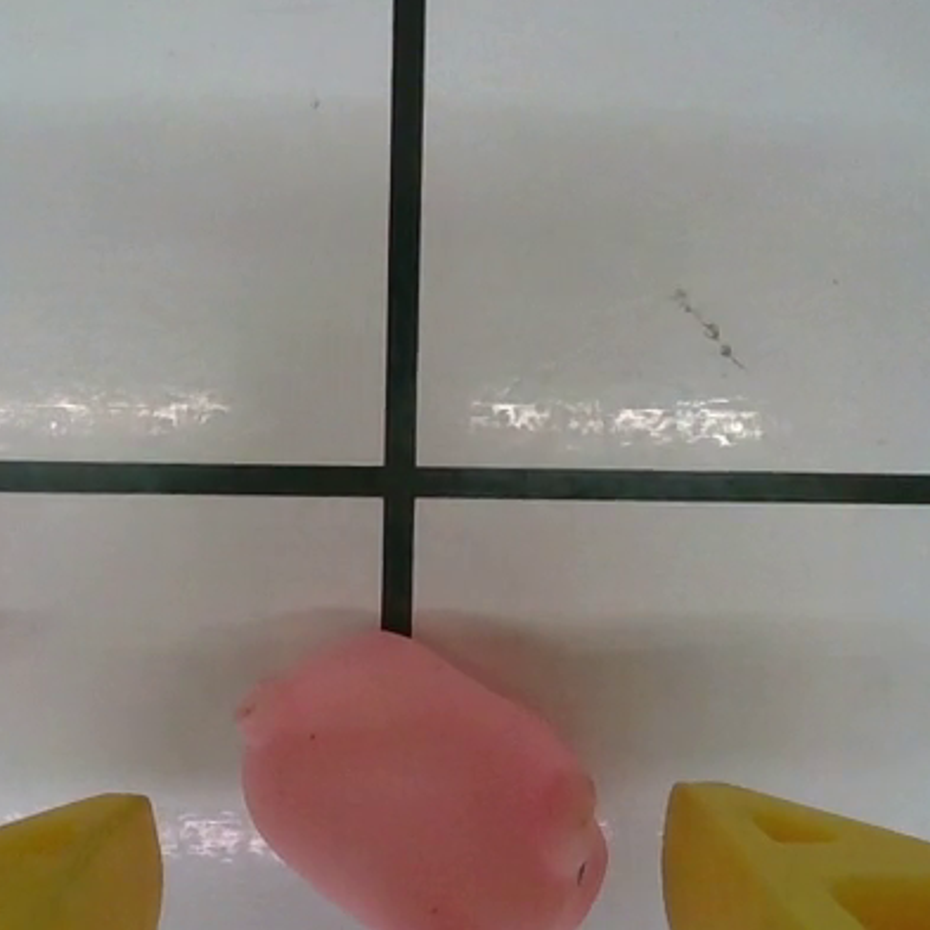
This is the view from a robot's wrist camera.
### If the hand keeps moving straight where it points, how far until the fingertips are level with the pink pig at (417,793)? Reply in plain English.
Counting only the direction the gripper points, the pink pig at (417,793) is ahead of the jaw tips by 8 millimeters.

